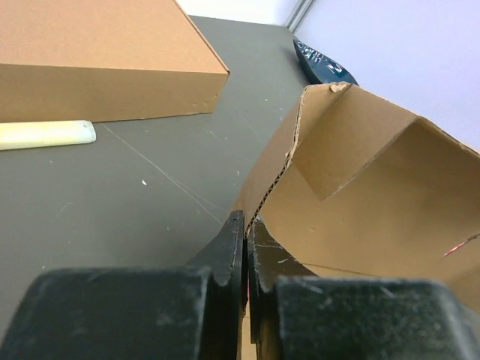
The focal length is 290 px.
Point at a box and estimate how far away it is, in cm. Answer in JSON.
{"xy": [106, 60], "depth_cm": 26.4}
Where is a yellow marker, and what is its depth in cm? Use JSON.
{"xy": [17, 135], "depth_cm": 23.6}
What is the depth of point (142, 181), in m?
0.282
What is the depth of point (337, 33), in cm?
74.2
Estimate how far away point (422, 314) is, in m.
0.031
